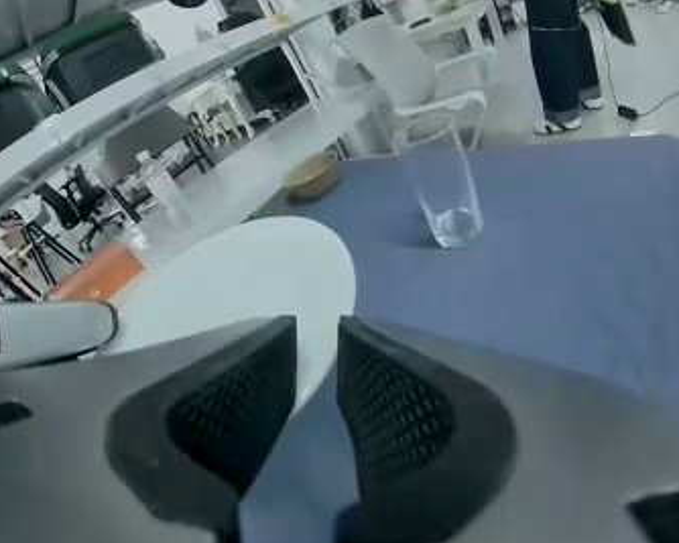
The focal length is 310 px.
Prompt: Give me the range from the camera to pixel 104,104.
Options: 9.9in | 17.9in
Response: 17.9in

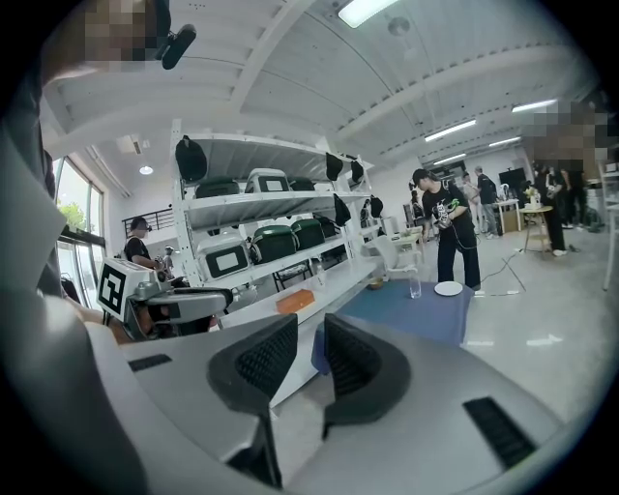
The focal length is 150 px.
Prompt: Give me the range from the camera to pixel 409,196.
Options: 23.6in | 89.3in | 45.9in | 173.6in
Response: 173.6in

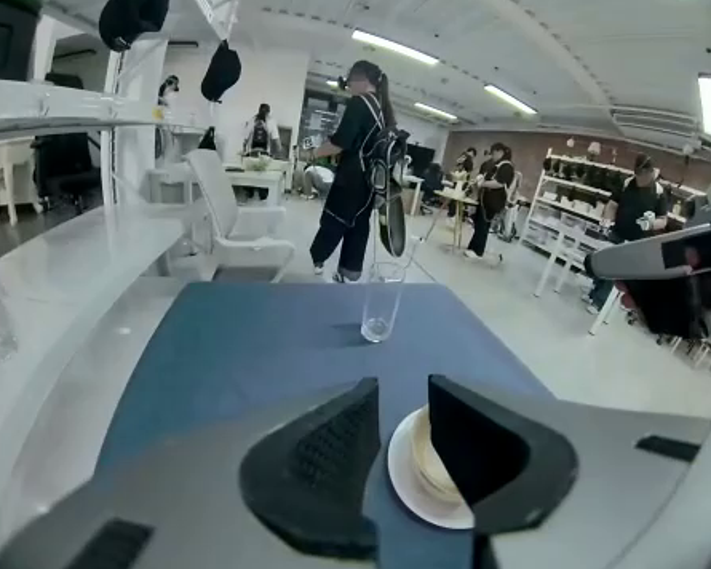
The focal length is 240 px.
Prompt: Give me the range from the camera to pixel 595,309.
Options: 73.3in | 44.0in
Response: 73.3in

